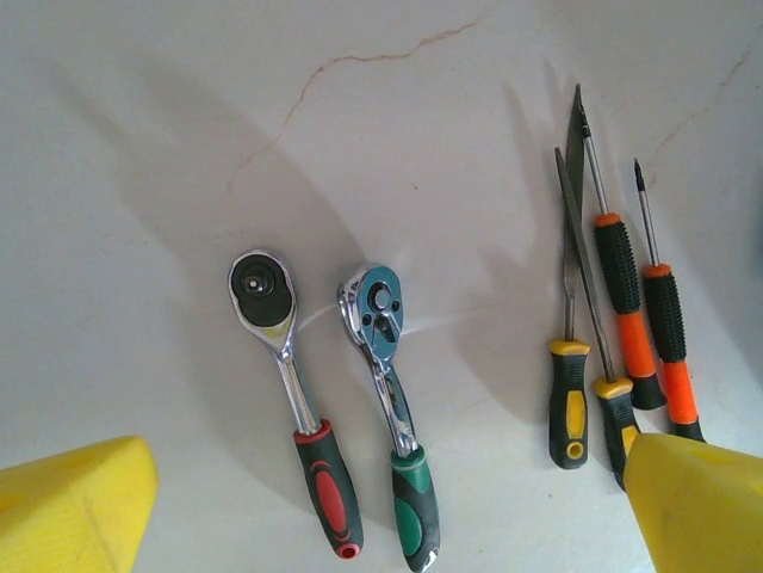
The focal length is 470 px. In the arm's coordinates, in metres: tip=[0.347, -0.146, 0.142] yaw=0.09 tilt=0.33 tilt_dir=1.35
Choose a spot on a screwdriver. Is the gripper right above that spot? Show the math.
Screwdriver: pixel (661, 291)
Spot straight below the gripper: (362, 336)
Gap right in the image ≈ 0.138 m
Gap up in the image ≈ 0.014 m
Image right, in the arm's axes = (cos(yaw), sin(yaw)) = (cos(0.09), sin(0.09)) = (0.996, 0.090)
Image up, in the arm's axes = (-sin(yaw), cos(yaw)) = (-0.090, 0.996)
Move = gap right × image right + gap up × image up = 0.138 × (0.996, 0.090) + 0.014 × (-0.090, 0.996) = (0.136, 0.026) m
Goal = tip + move = (0.347, -0.146) + (0.136, 0.026) = (0.483, -0.120) m
Distance to move = √(0.136² + 0.026²) = 0.138 m
Lined up (within 0.02 m)? 0.138 ≥ 0.02, so no
